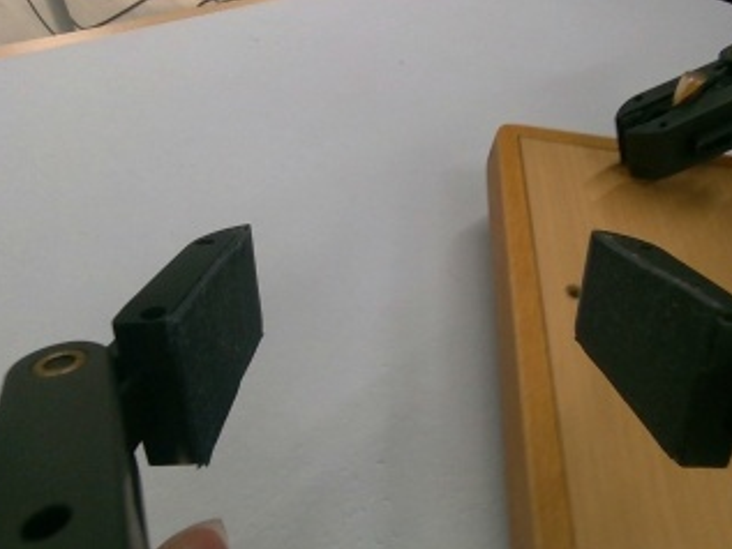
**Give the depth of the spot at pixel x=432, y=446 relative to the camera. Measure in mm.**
Around 160 mm

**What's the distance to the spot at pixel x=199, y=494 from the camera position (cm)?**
Around 14.6 cm

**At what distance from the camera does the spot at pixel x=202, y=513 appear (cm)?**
Around 14.2 cm

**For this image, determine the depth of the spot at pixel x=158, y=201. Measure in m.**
Around 0.227 m

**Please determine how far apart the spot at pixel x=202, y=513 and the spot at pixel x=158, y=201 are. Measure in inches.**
Around 5.5 in

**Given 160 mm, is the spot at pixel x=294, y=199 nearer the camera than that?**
No

